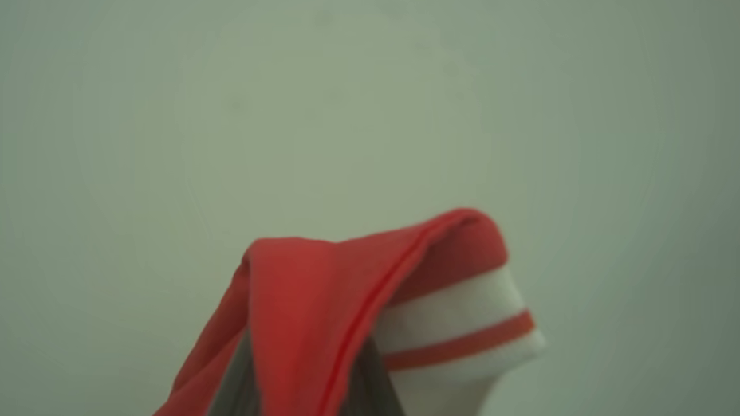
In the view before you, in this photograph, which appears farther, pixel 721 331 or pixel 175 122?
pixel 721 331

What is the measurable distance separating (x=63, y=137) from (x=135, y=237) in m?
0.14

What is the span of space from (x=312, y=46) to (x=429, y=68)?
0.14 meters

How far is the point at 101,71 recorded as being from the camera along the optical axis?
0.42 meters

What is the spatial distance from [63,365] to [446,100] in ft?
1.97

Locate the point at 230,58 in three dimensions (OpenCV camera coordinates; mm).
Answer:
(-161, -172, 446)

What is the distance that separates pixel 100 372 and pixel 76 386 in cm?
4.0

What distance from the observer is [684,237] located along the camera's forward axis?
1.826 ft

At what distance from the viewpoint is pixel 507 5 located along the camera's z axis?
0.48 meters

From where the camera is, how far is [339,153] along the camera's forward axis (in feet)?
1.56

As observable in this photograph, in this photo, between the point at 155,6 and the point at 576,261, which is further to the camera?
the point at 576,261

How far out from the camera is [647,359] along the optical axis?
573 millimetres

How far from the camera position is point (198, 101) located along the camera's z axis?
0.45 metres

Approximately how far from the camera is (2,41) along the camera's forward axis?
402mm

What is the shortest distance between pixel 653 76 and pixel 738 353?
43.8 cm

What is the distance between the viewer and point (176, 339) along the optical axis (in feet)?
1.54

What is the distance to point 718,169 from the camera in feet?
1.80

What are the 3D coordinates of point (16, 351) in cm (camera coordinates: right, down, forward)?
(-46.8, 18.7, 43.4)

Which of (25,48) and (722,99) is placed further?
(722,99)

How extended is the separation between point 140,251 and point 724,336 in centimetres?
83.2

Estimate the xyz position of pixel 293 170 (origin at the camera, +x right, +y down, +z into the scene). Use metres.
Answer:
(-0.093, -0.046, 0.470)
